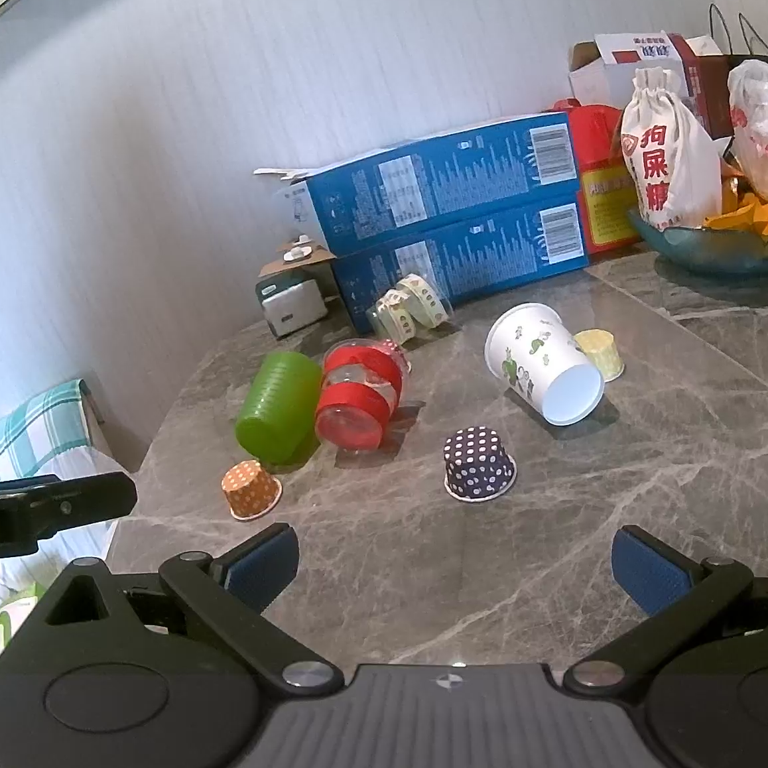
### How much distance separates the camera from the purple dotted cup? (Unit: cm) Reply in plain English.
Maybe 30.3 cm.

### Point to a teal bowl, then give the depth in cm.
(x=728, y=245), 40.5 cm

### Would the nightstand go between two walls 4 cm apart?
I can't find the nightstand in this picture.

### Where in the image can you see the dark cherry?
The camera can't see the dark cherry from here.

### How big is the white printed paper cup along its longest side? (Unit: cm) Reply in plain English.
9.8 cm, roughly.

